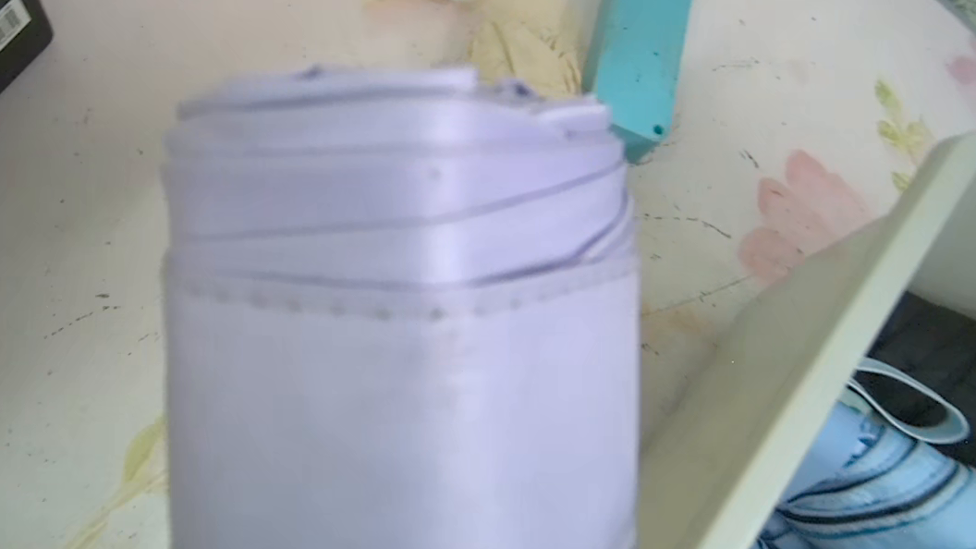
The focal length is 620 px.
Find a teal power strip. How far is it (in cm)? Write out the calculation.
Position in the image: (645, 11)
Edge pixels: (593, 34), (682, 48)
Apparent span = sqrt((682 - 593)**2 + (48 - 34)**2) = 90 px
Real span ~ 5.7 cm
Depth = focal length * real span / apparent span = 620 * 5.7 / 90 = 39.3 cm
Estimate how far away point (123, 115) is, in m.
0.342
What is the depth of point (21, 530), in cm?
26.5
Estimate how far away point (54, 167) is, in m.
0.325
